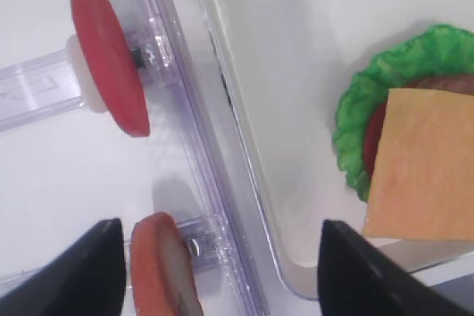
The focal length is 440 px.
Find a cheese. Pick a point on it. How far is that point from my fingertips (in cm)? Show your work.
Where the fingertips would meet: at (223, 236), depth ~ 12.1 cm
Cheese: at (437, 181), depth ~ 24.7 cm
Ahead = object depth - fingertip depth = 24.7 - 12.1 = 12.6 cm
Right of the fingertips ~ 12.1 cm
Down from the fingertips ~ -0.2 cm
Distance = sqrt(ahead**2 + right**2 + down**2) = sqrt(12.6**2 + 12.1**2 + (-0.2)**2) = 17.5 cm
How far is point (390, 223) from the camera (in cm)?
24.8
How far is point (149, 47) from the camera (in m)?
0.259
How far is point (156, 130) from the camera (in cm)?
27.5
